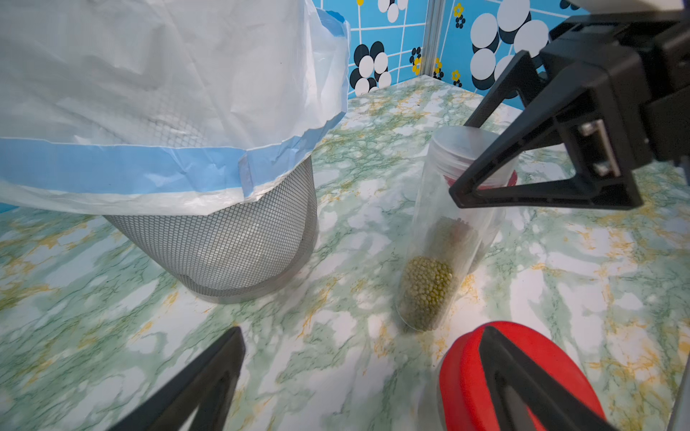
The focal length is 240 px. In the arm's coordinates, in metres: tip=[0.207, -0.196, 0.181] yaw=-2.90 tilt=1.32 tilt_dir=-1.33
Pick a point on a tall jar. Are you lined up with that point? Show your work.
Tall jar: pixel (425, 289)
Where the gripper would land if lowered straight down: (358, 423)
Offset right in the picture ≈ 0.059 m
Offset up in the picture ≈ 0.072 m
Picture right, in the arm's axes = (cos(yaw), sin(yaw)) = (cos(-2.90), sin(-2.90)) = (-0.971, -0.239)
Picture up, in the arm's axes = (-sin(yaw), cos(yaw)) = (0.239, -0.971)
Move = offset right · picture right + offset up · picture up = 0.059 · (-0.971, -0.239) + 0.072 · (0.239, -0.971) = (-0.040, -0.084) m
Target = tip + move = (0.207, -0.196) + (-0.040, -0.084) = (0.167, -0.280) m
Distance to move = √((-0.040)² + (-0.084)²) = 0.093 m
Lined up (within 0.02 m)? 0.093 ≥ 0.02, so no
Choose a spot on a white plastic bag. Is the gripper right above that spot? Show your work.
White plastic bag: pixel (166, 103)
Where the gripper would land if lowered straight down: (358, 423)
Offset right in the picture ≈ -0.100 m
Offset up in the picture ≈ 0.088 m
Picture right, in the arm's axes = (cos(yaw), sin(yaw)) = (cos(-2.90), sin(-2.90)) = (-0.971, -0.239)
Picture up, in the arm's axes = (-sin(yaw), cos(yaw)) = (0.239, -0.971)
Move = offset right · picture right + offset up · picture up = -0.100 · (-0.971, -0.239) + 0.088 · (0.239, -0.971) = (0.118, -0.062) m
Target = tip + move = (0.207, -0.196) + (0.118, -0.062) = (0.325, -0.258) m
Distance to move = √(0.118² + (-0.062)²) = 0.133 m
Lined up (within 0.02 m)? 0.133 ≥ 0.02, so no
